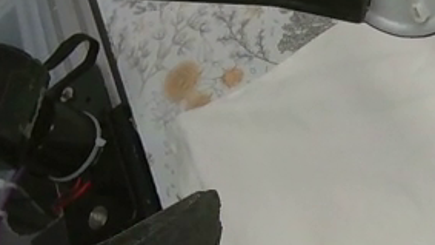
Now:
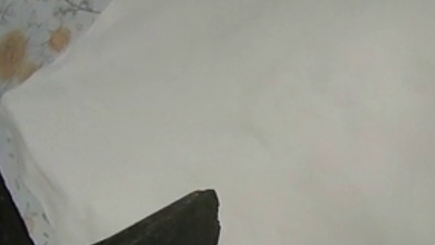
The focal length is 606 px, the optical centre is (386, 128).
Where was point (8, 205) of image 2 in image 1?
[155, 209]
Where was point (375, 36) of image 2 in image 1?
out of view
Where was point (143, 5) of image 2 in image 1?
[320, 66]
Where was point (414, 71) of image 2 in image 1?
out of view
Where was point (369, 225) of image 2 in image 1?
out of view
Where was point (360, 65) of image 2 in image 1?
out of view
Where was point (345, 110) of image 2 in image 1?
out of view
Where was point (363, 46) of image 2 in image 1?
out of view
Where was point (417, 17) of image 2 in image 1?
out of view
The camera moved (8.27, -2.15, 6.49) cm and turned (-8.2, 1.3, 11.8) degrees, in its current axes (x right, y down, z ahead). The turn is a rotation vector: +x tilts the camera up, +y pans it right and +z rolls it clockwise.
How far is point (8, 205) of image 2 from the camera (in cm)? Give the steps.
Same point in image 1: (155, 209)
Lens distortion: too large to triangulate
Depth ≈ 43.2 cm
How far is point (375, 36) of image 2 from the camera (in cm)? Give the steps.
Same point in image 1: out of view, so can't triangulate
Depth ≈ 32.5 cm
